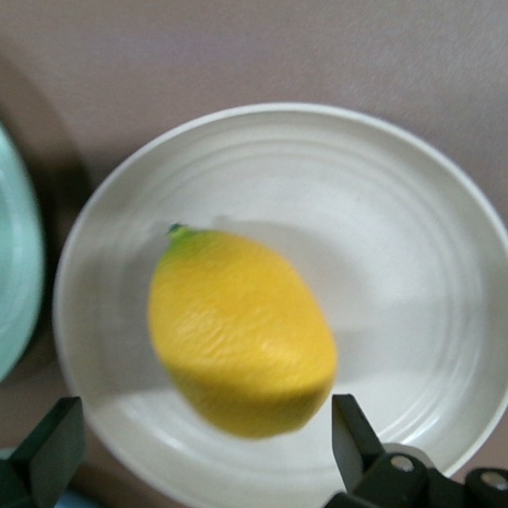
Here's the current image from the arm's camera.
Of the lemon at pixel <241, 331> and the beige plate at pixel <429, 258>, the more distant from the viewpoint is the beige plate.
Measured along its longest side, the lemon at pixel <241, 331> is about 9.6 centimetres.
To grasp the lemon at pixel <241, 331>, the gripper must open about 6.4 centimetres.
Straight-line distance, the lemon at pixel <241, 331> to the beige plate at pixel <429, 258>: 9.0 centimetres.
